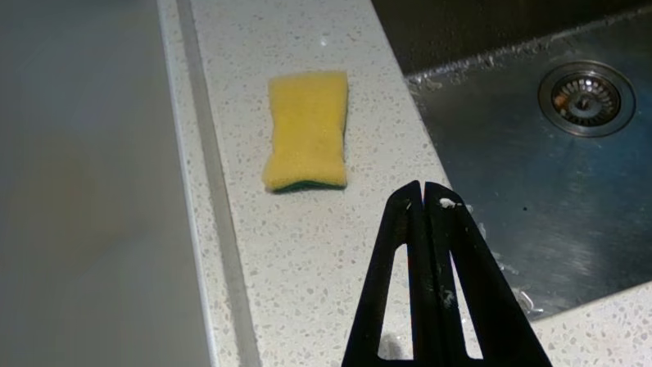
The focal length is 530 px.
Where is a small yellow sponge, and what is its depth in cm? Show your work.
Location: (309, 94)
Edges: (273, 130), (343, 132)
Size in pixels = √((343 − 273)² + (132 − 130)²) = 70 px
Real size ≈ 5.1 cm
Depth = focal length × real size ÷ size in pixels = 530 × 5.1 ÷ 70 = 38.6 cm
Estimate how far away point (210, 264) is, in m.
0.316
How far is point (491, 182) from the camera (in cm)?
62.2
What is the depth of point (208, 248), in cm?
32.1
